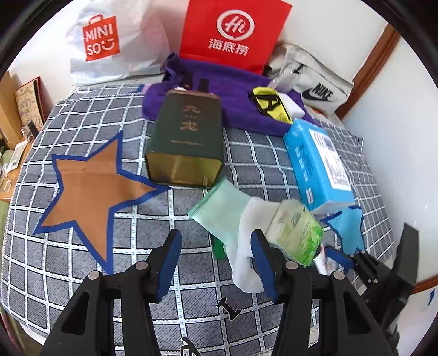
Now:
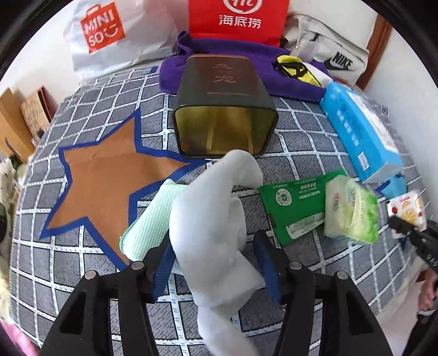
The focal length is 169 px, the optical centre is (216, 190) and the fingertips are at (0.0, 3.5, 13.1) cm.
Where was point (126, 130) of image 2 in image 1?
[109, 151]
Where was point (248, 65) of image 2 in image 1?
[216, 107]
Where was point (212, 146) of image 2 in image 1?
[174, 177]
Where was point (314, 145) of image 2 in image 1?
[264, 179]
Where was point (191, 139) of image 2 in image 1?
[158, 172]
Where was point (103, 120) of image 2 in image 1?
[92, 136]
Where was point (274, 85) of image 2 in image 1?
[241, 120]
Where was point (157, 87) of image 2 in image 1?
[140, 111]
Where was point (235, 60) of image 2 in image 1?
[205, 100]
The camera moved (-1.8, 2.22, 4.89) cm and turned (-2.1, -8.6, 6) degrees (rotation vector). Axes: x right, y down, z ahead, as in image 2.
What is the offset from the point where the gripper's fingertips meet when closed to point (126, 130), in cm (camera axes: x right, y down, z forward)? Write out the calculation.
Same point in image 1: (109, 151)
Lens distortion: too large to triangulate
Estimated depth: about 17.0 cm
Right of the camera: about -10.7 cm
Down from the camera: about -7.1 cm
From the fingertips = (right, down, depth) - fingertips = (-10.7, -7.1, 17.0) - (0.0, 3.5, 13.1) = (-10.7, -10.6, 3.9) cm
Between the fingers? no
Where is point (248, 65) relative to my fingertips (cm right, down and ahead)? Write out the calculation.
Same point in image 1: (216, 107)
Lens distortion: too large to triangulate
Estimated depth: about 14.4 cm
Right of the camera: about 3.5 cm
Down from the camera: about -13.5 cm
From the fingertips = (right, down, depth) - fingertips = (3.5, -13.5, 14.4) - (0.0, 3.5, 13.1) = (3.5, -17.0, 1.3) cm
Between the fingers? no
